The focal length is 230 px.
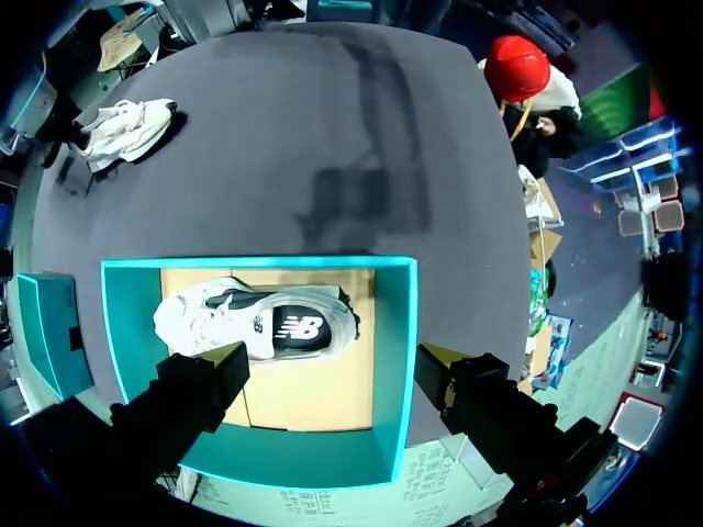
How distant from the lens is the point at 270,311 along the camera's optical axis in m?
0.237

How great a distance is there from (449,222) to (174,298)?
440 mm

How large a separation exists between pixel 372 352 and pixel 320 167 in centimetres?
29.6

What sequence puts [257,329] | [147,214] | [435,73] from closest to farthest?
1. [257,329]
2. [147,214]
3. [435,73]

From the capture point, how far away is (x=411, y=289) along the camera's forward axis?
0.205 meters

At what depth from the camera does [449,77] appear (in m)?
0.364

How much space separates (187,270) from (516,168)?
672 mm

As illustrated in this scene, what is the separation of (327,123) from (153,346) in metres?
0.467

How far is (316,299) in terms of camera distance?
0.821ft

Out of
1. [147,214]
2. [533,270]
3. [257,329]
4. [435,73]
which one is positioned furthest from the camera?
[533,270]

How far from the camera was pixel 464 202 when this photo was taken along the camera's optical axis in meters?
0.356

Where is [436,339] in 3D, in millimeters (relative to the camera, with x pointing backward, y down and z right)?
(-347, 127, 155)

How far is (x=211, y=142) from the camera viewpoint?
322 millimetres

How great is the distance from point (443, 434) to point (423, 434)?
1.96 inches

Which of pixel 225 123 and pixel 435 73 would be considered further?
pixel 435 73

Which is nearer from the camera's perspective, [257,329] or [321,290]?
[257,329]

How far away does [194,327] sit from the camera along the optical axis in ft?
0.777

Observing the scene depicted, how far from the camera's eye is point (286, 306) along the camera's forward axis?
0.282 m

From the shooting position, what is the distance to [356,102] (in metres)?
0.344

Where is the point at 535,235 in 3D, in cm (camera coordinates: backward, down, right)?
(-68.3, -10.8, 76.5)

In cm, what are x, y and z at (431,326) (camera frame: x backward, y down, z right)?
(-34.6, 10.3, 14.2)

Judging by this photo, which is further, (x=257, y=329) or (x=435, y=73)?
(x=435, y=73)

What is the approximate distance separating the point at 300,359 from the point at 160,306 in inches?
8.58
